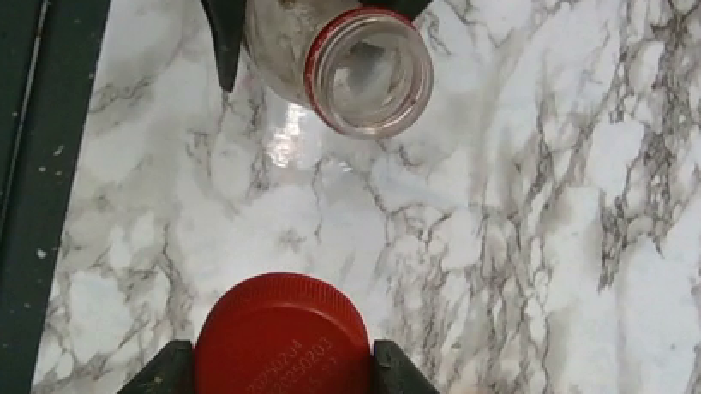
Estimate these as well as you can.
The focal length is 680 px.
Subtracting the camera distance of the bottle at <348, 59> from that of the red cap at <283, 362>, is the result negative or positive?

negative

In a re-render with exponential distance fog, which would show weaker contrast, the red cap at <283, 362> or the bottle at <348, 59>?

the bottle

